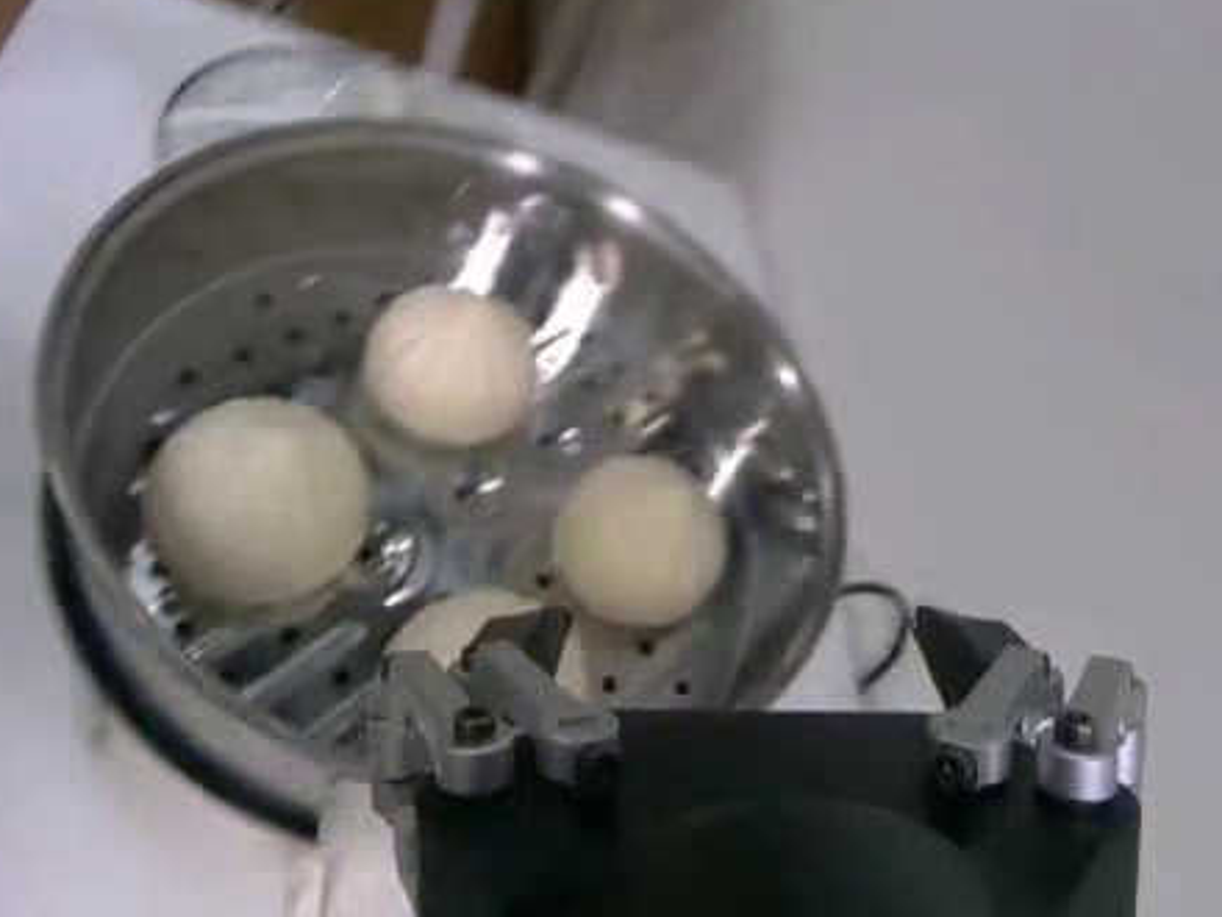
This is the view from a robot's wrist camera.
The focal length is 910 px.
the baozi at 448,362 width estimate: 7.3 cm
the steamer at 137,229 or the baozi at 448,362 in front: the steamer
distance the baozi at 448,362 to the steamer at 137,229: 12.0 cm
